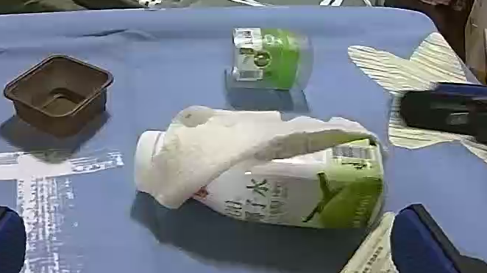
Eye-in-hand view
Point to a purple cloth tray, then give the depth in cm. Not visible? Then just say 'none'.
none
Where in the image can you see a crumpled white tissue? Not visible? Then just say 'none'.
<243, 142>
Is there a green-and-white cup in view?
Yes
